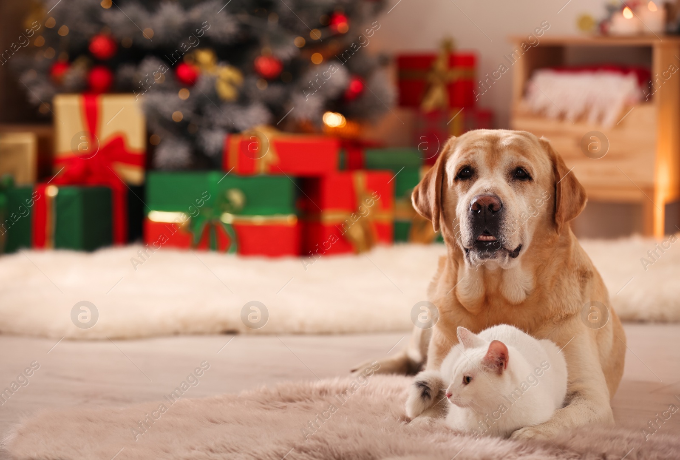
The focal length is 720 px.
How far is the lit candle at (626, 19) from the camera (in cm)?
420.7
